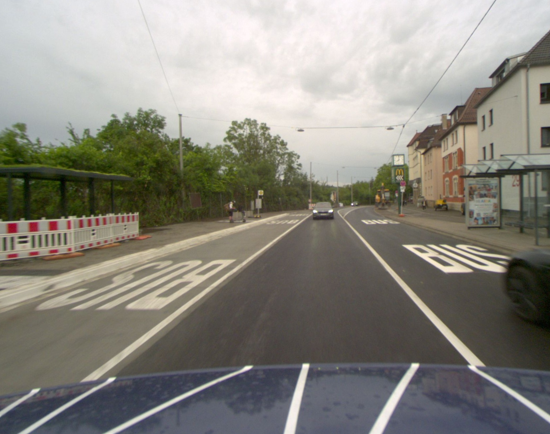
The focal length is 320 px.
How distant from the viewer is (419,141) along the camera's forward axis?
223ft

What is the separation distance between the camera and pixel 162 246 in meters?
12.2

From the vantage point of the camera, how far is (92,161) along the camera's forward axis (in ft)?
54.7

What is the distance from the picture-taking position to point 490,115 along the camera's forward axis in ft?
83.3

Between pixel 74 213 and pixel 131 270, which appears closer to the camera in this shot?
pixel 131 270

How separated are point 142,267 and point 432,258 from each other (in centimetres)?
785

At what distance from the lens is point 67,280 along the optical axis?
283 inches

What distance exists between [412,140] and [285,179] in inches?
1411

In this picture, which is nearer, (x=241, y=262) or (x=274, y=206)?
(x=241, y=262)

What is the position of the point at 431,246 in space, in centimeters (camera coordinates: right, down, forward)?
(539, 100, 1061)

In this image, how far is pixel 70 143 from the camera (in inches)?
618

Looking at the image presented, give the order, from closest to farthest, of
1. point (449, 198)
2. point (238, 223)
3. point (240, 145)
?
point (238, 223) → point (449, 198) → point (240, 145)

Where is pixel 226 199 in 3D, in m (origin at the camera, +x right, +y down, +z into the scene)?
(-4.69, -1.74, 33.25)

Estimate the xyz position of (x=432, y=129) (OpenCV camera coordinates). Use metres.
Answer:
(35.21, -19.39, 67.83)

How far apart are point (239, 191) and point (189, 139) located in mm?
10294

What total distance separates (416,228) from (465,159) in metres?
22.6

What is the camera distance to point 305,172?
226ft

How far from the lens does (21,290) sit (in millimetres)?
6565

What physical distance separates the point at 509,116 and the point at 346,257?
20.9 meters

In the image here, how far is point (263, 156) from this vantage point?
4726 cm

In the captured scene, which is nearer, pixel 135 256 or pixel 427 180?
pixel 135 256

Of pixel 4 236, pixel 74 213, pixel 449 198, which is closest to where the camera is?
pixel 4 236

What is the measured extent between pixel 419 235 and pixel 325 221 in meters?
11.4
